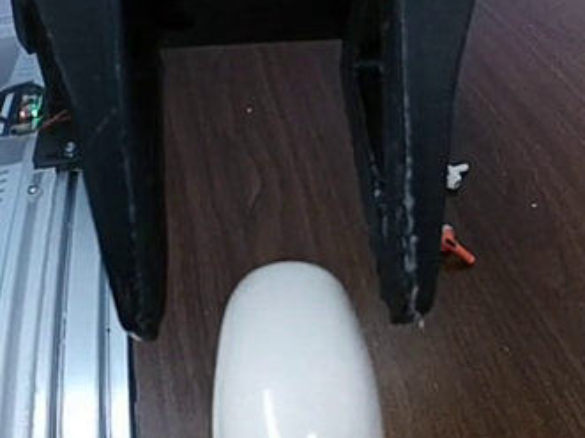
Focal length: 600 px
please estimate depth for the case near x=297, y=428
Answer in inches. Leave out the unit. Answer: 2.6
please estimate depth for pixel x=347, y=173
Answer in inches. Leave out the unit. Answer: 17.4
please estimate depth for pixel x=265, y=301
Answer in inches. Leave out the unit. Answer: 3.3
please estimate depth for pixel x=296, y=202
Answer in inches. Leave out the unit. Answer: 16.7
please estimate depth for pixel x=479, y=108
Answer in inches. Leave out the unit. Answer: 19.6
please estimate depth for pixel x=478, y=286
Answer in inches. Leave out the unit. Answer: 14.4
